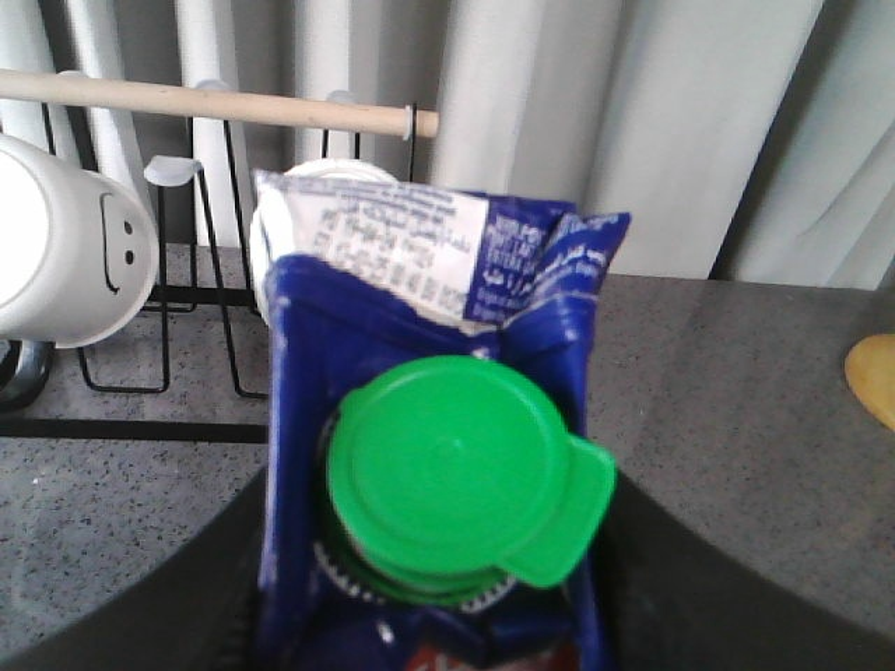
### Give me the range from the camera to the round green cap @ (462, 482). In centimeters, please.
7.7 cm

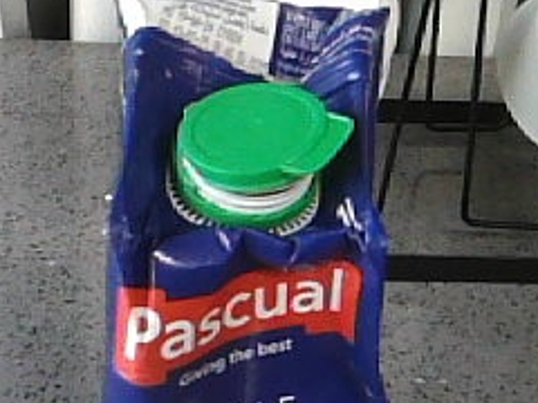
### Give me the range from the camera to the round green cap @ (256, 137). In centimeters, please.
21.5 cm

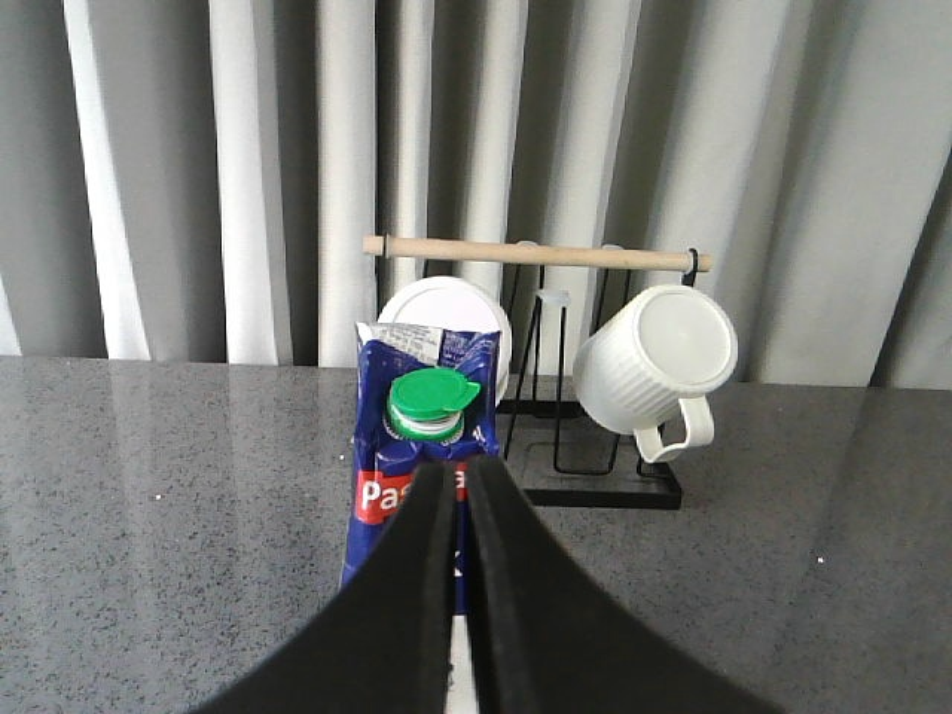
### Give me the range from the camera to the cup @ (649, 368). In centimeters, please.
44.6 cm

